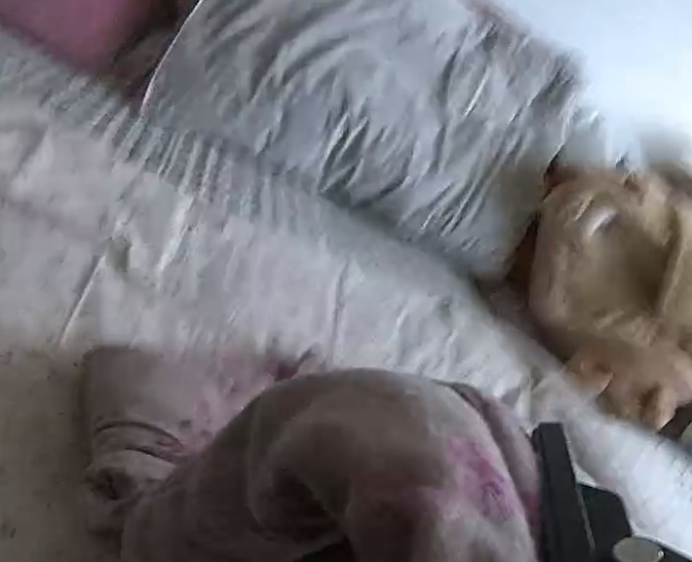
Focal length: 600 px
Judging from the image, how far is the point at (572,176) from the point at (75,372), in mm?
942
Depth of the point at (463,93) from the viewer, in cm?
107.5
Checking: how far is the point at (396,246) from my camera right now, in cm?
102.8
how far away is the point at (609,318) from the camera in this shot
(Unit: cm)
102.9
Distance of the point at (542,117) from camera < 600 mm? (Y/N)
N
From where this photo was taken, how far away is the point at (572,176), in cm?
106.9
